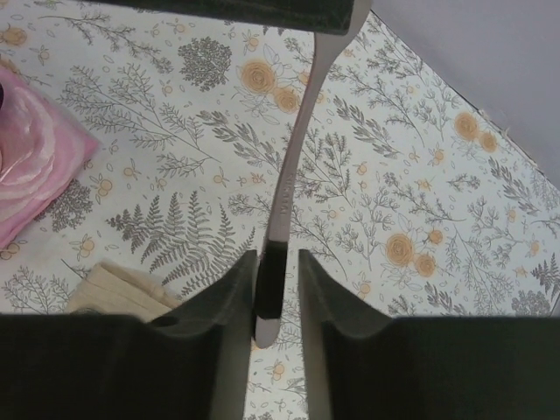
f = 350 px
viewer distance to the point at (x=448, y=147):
45.3 centimetres
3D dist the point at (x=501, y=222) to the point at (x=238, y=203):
36.0 centimetres
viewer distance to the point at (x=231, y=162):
36.9 centimetres
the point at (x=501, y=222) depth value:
46.4 centimetres
